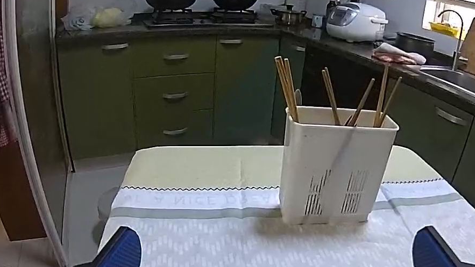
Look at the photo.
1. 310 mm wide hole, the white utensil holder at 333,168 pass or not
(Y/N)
Y
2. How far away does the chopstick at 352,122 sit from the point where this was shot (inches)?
17
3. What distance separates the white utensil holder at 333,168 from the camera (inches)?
17
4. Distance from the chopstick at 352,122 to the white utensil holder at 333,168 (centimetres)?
6
